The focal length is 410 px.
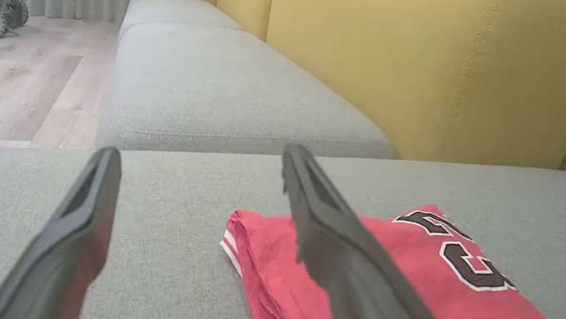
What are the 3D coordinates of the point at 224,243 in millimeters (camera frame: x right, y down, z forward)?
(-51, 72, 357)

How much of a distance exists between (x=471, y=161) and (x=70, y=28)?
302.7cm

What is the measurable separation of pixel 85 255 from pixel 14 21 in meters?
3.212

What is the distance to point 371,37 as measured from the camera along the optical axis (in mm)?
1008

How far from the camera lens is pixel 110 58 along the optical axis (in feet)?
7.418

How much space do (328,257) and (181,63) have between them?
38.04 inches

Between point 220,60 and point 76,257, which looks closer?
point 76,257

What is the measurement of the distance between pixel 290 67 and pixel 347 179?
2.309 ft

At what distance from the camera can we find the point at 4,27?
2303 millimetres

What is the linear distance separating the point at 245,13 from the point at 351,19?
1.038m

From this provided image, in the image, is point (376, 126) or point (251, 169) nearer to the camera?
point (251, 169)

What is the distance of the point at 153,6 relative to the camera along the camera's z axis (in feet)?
6.594

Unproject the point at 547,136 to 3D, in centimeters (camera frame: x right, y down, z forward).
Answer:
(48.9, -4.6, 86.4)

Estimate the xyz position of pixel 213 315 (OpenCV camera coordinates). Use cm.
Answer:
(-5.1, 11.2, 30.2)

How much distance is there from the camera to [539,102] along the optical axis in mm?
816

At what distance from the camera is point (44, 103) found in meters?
1.509

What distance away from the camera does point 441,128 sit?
82.1 centimetres

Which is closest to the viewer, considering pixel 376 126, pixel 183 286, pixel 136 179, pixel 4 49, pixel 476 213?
pixel 183 286

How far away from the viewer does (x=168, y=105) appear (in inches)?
29.20

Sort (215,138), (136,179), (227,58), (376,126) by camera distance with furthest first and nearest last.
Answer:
(227,58)
(376,126)
(215,138)
(136,179)

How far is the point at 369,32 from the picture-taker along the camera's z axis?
100.9 centimetres

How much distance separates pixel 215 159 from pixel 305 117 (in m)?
0.319

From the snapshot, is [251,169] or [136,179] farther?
[251,169]
